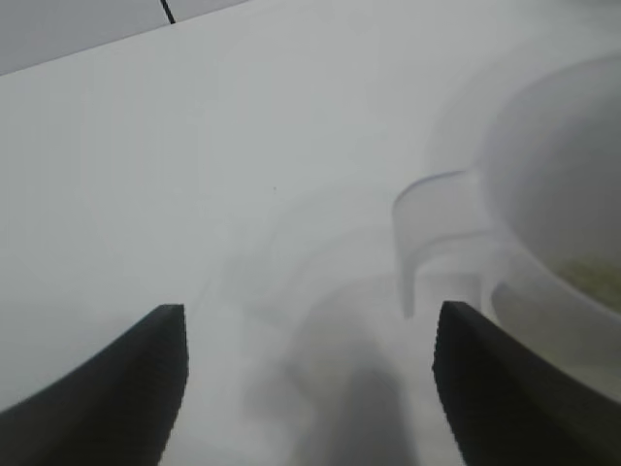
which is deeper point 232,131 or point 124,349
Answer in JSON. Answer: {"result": "point 232,131"}
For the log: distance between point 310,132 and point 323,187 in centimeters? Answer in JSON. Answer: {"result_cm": 4.0}
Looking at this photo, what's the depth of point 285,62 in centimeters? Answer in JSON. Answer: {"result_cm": 29.5}
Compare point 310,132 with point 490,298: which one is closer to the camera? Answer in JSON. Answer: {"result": "point 490,298"}
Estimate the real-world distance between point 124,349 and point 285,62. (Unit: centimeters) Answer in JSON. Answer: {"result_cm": 23.2}
